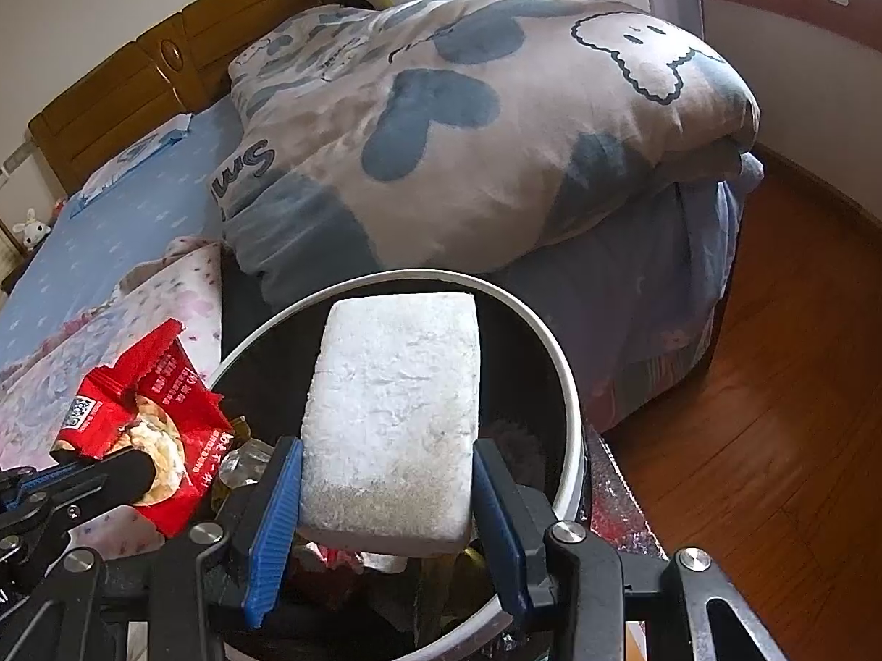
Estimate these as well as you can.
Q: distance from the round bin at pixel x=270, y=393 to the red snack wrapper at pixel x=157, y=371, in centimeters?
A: 10.1 centimeters.
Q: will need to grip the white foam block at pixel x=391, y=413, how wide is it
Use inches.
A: 1.9 inches.
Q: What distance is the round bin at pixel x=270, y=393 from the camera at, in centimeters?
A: 26.0 centimeters.
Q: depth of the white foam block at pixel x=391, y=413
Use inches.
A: 4.6 inches.
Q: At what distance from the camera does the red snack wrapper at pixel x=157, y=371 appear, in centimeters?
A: 16.5 centimeters.
